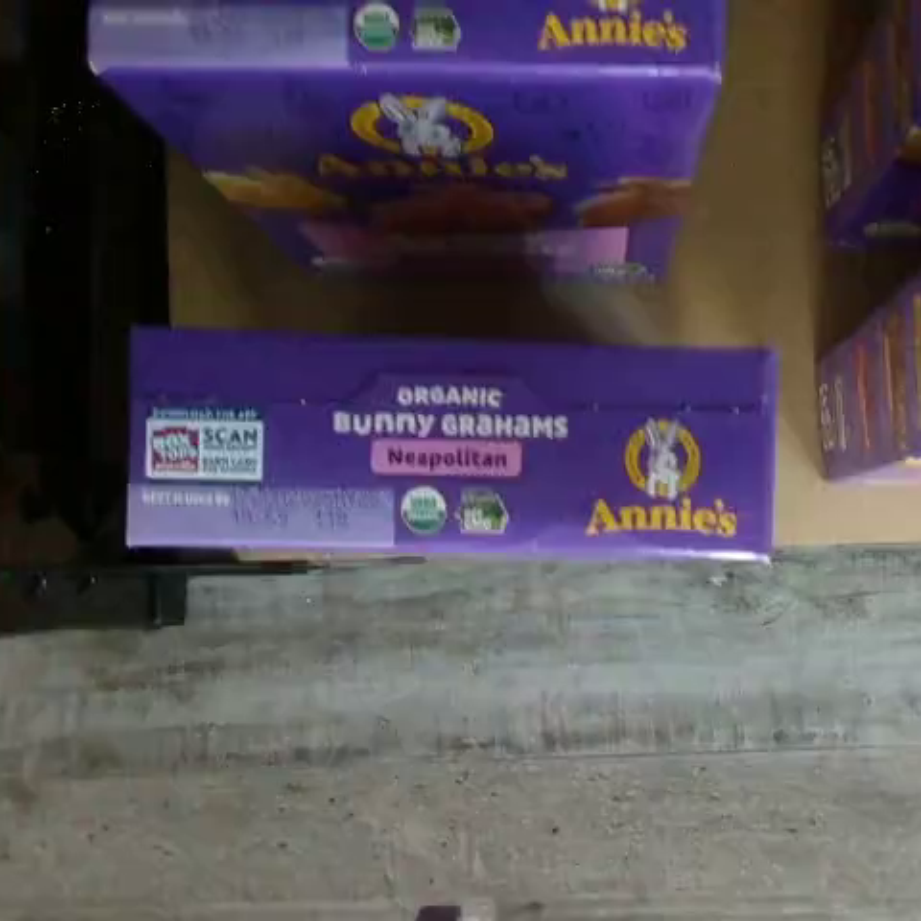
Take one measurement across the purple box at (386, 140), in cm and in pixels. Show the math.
True size ≈ 13.3 cm
Opposite edges: (167, 140), (703, 140)
Size in pixels = 703 - 167 = 536 px
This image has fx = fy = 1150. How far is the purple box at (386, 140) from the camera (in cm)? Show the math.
Distance from the camera = focal length · true size / size in pixels = 1150 · 13.3 / 536 = 28.5 cm
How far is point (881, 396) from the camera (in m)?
0.34
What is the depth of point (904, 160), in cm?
34.4
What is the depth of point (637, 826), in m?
0.50
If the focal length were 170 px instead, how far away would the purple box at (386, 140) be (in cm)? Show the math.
Distance from the camera = focal length · true size / size in pixels = 170 · 13.3 / 536 = 4.2 cm
